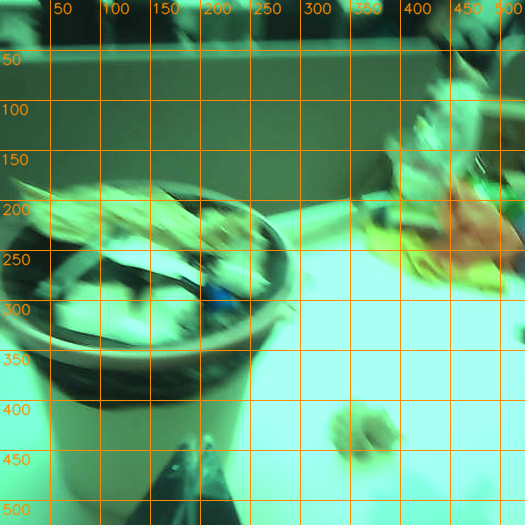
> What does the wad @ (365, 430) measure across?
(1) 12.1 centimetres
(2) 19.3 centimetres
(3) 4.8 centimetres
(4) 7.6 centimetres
4
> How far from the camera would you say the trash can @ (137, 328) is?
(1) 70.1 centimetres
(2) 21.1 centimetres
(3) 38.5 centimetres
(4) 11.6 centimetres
3
